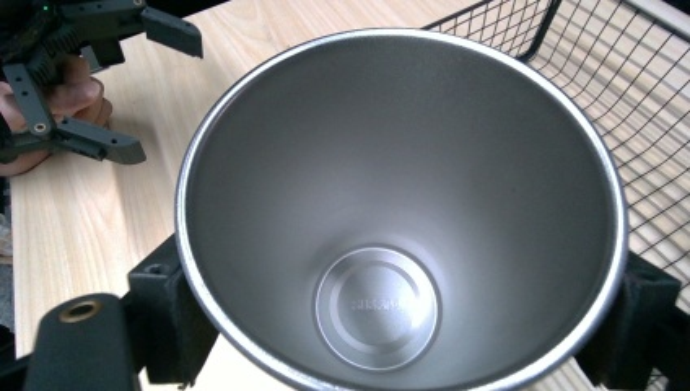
Compare the depth of the surface at column 298, row 307 and the surface at column 630, row 96. Which is farther?
the surface at column 630, row 96

How far is the surface at column 627, row 294 from me, looking through this camera? Measure in centimetres. A rough figure will do. Write numbers in words.
six centimetres

Please report how much more distance separates the camera from the surface at column 121, row 155 than from the surface at column 279, row 147. Measure in centimetres. A rough figure will do. Write numbers in words.
twelve centimetres

Estimate the distance between the camera and the surface at column 251, row 196. Measure in centimetres. A rough figure will do. Write numbers in words.
eight centimetres

The surface at column 630, row 96 from the surface at column 279, row 147, distance? Measure in centimetres. A rough figure will do. Write numbers in words.
thirty-two centimetres

How far does the camera sit from the surface at column 376, row 57? Measure in centimetres. A rough figure will do. Write numbers in words.
eight centimetres

The surface at column 298, row 307 from the surface at column 251, row 196, distance? Measure in centimetres. A rough figure will do. Write numbers in words.
four centimetres

Can you measure the surface at column 121, row 155 to the surface at column 376, row 57? Measure in centimetres. A rough figure will do. Write numbers in words.
eighteen centimetres

